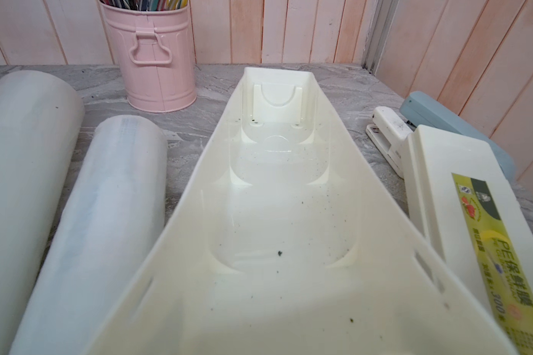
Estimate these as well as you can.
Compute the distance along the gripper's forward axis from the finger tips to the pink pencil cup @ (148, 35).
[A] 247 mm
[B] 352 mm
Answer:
A
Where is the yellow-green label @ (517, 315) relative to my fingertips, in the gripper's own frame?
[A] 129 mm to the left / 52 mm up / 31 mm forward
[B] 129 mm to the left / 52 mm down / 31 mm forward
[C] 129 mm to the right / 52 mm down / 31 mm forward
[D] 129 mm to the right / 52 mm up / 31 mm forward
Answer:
C
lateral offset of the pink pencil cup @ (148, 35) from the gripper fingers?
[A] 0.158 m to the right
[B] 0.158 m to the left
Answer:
B
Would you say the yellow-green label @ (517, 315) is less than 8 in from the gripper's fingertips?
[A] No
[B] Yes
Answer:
B
